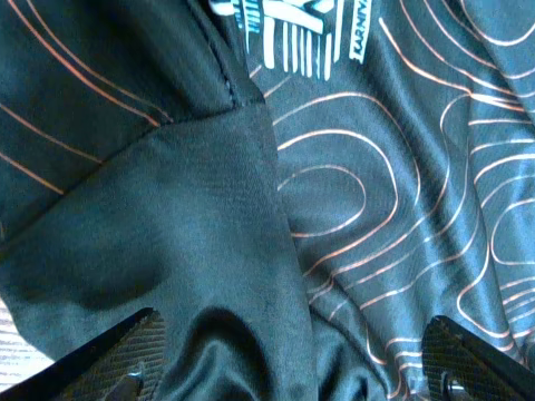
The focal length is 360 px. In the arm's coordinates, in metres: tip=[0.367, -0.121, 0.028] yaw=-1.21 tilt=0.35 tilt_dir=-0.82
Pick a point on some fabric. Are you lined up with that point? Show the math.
Fabric: at (311, 173)
Going straight down, the gripper lands at: (267, 278)
Gap right in the image ≈ 0.018 m
Gap up in the image ≈ 0.033 m
Image right, in the arm's axes = (cos(yaw), sin(yaw)) = (cos(-1.21), sin(-1.21)) = (0.353, -0.936)
Image up, in the arm's axes = (-sin(yaw), cos(yaw)) = (0.936, 0.353)
Move = gap right * image right + gap up * image up = 0.018 * (0.353, -0.936) + 0.033 * (0.936, 0.353) = (0.037, -0.005) m
New position = tip + move = (0.367, -0.121) + (0.037, -0.005) = (0.404, -0.126) m
Length of the move = sqrt(0.037^2 + (-0.005)^2) = 0.037 m
Lined up (within 0.02 m)? 0.037 >= 0.02, so no
